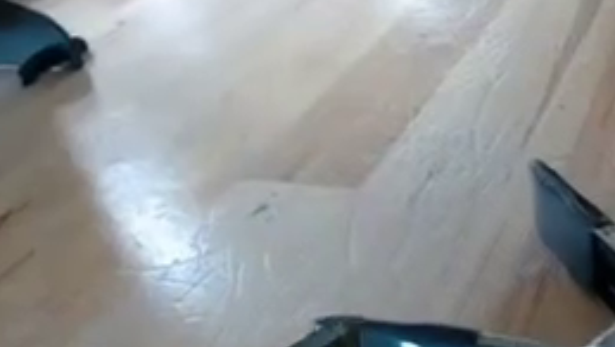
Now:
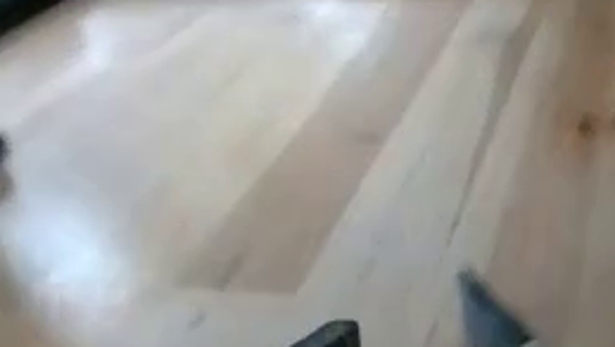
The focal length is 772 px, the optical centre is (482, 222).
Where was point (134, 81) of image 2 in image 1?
[214, 0]
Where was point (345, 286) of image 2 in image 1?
[412, 183]
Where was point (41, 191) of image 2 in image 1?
[117, 93]
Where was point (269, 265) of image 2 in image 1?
[336, 161]
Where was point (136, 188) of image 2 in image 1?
[209, 91]
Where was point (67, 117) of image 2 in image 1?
[148, 29]
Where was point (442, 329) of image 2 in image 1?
[511, 225]
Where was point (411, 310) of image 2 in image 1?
[479, 207]
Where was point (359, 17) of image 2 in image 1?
out of view
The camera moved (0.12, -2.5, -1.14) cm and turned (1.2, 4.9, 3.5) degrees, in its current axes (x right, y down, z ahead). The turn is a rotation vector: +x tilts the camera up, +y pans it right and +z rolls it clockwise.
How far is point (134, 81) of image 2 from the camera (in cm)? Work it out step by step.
In image 1: (214, 0)
Lens distortion: small
Corrected for the turn = (214, 0) rotated by (-1.2, -4.9, -3.5) degrees = (126, 29)
Disparity in y = 29 - 81 = -52 px
Pixels from centre = 29 - 222 = -193 px
Depth = (focal length · move down - pixels from centre · move ahead) / disparity = (772 · (-2.5) - (-193) · (-1.14)) / (-52) = (-1930 - 220.02) / (-52) = -2150.02 / (-52) = 41.3 cm
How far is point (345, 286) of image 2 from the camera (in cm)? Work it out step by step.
In image 1: (412, 183)
Lens distortion: small
Corrected for the turn = (412, 183) rotated by (-1.2, -4.9, -3.5) degrees = (343, 205)
Disparity in y = 205 - 286 = -81 px
Pixels from centre = 205 - 222 = -17 px
Depth = (focal length · move down - pixels from centre · move ahead) / disparity = (772 · (-2.5) - (-17) · (-1.14)) / (-81) = (-1930 - 19.38) / (-81) = -1949.38 / (-81) = 24.1 cm
